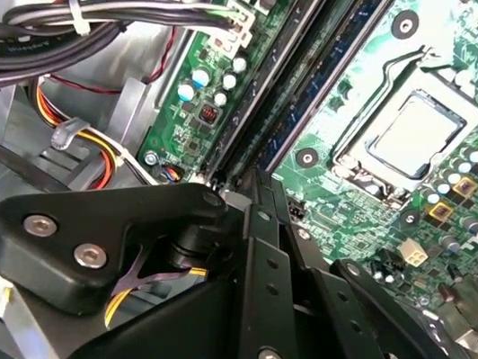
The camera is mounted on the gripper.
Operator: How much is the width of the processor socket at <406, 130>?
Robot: about 5.2 centimeters
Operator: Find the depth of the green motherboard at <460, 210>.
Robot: about 20.9 centimeters
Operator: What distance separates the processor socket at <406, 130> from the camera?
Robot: about 17.9 centimeters
